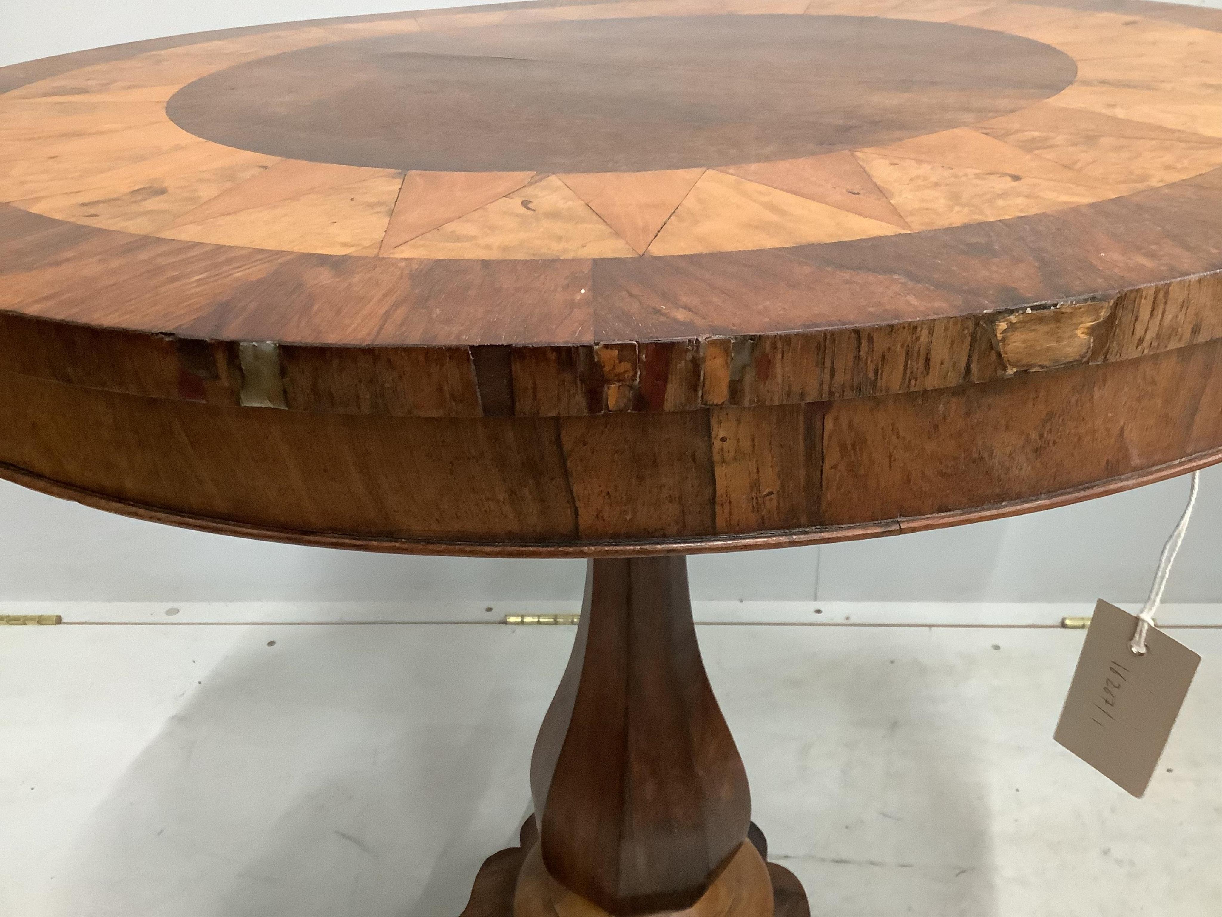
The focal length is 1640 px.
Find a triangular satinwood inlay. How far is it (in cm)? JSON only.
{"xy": [825, 185], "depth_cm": 72.5}
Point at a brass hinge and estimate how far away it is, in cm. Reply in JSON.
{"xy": [541, 619], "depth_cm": 152.2}
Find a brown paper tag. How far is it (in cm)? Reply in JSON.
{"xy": [1124, 697], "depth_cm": 88.2}
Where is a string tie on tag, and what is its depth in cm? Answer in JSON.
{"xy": [1163, 571], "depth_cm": 94.7}
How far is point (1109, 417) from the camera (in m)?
0.64
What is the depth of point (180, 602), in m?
1.61
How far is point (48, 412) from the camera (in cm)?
65.5
